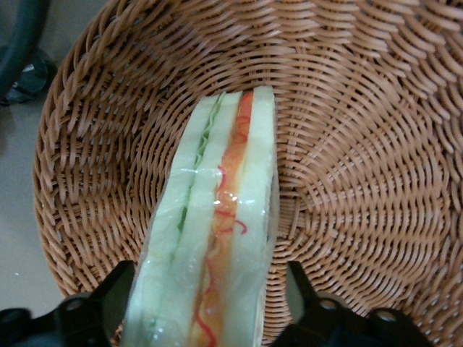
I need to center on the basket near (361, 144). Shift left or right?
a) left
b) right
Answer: b
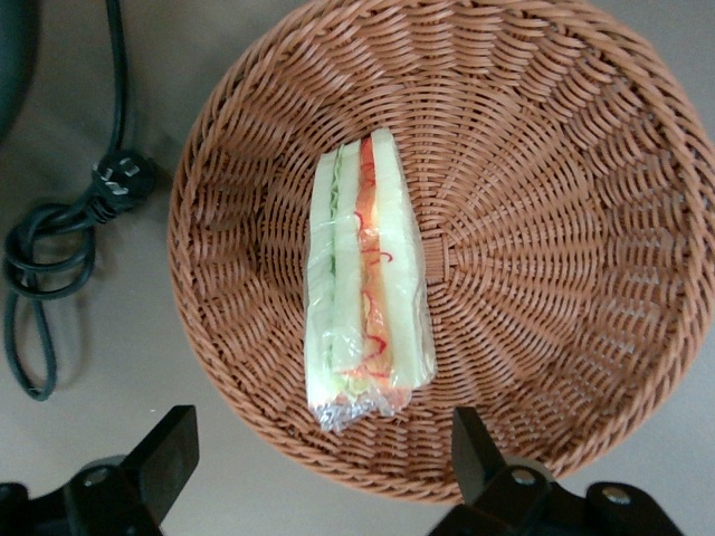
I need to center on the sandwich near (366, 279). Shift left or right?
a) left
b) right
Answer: b
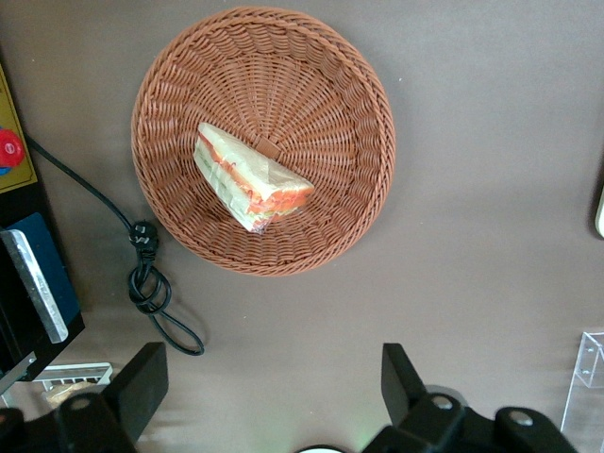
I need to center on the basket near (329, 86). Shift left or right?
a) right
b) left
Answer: a
